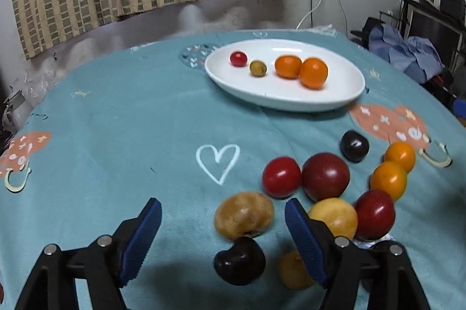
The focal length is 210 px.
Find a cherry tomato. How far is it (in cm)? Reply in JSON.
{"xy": [280, 177], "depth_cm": 14.9}
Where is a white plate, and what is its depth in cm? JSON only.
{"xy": [293, 101], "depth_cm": 20.7}
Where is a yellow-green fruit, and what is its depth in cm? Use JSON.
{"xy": [258, 69], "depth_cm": 29.6}
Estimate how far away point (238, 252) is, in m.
0.112
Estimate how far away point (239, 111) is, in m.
0.248
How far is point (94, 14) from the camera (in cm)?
64.2
